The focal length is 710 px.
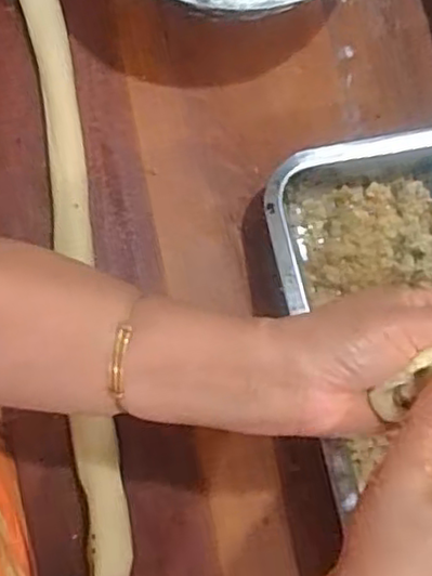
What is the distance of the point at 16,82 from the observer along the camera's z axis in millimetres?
514

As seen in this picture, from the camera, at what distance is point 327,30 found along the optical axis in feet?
1.753

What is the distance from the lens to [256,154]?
0.520 metres

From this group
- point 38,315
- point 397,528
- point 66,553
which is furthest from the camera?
point 66,553

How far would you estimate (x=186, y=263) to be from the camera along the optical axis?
504 millimetres

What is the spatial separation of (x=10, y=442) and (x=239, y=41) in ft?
1.083

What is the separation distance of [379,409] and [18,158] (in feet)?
0.982

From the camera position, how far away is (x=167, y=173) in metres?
0.511

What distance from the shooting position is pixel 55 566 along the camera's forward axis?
454mm

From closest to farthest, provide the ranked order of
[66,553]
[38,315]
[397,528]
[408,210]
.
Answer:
[397,528]
[38,315]
[66,553]
[408,210]

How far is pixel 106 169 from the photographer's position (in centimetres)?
50.6

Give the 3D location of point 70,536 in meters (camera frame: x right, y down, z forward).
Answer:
(-0.094, 0.159, 0.457)

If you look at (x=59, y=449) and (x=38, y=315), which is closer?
(x=38, y=315)

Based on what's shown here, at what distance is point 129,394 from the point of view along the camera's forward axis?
366 mm

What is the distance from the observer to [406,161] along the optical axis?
1.634 feet

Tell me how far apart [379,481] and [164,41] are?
34.9 cm

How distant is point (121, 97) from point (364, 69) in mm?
185

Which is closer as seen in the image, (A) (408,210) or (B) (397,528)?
(B) (397,528)

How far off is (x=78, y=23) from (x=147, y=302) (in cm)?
26.4

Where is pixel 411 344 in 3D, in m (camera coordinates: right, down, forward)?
(0.096, 0.027, 0.354)

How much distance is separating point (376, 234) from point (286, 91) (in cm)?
12.7

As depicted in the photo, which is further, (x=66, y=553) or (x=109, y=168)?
(x=109, y=168)

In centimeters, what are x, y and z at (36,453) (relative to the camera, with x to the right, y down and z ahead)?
(-12.0, 10.9, 47.0)
